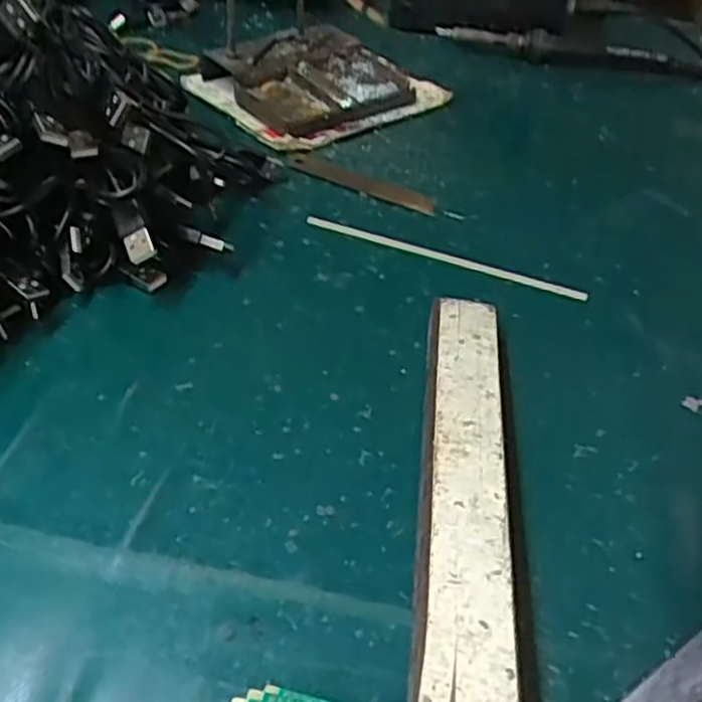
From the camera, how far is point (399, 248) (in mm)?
385

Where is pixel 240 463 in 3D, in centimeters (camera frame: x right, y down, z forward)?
(-4.1, 4.2, 27.2)

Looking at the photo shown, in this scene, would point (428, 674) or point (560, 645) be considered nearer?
point (428, 674)

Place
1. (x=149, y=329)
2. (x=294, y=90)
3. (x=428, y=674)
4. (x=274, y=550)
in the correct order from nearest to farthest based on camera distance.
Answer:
(x=428, y=674), (x=274, y=550), (x=149, y=329), (x=294, y=90)

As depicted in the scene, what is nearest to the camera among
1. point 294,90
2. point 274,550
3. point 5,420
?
point 274,550

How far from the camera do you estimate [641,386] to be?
1.059ft

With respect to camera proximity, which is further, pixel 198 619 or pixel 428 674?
pixel 198 619

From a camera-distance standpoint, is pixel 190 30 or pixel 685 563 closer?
pixel 685 563

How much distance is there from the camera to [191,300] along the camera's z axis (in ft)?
1.116

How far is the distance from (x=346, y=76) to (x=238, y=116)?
0.305 ft

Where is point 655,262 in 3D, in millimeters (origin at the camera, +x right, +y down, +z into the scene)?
(167, -48, 399)

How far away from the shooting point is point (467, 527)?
0.227m

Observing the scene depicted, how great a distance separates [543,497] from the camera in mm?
270

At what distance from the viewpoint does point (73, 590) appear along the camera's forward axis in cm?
22.9

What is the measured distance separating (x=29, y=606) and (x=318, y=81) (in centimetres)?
38.7

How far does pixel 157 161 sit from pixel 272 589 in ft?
0.751

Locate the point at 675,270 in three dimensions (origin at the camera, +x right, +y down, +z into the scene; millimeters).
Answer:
(176, -44, 394)

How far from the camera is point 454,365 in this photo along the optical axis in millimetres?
291

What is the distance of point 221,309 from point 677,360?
21.3 cm

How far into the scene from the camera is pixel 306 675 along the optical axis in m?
0.215

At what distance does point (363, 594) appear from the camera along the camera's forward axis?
237mm

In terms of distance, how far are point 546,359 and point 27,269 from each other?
9.15 inches

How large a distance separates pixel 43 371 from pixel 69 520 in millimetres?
77
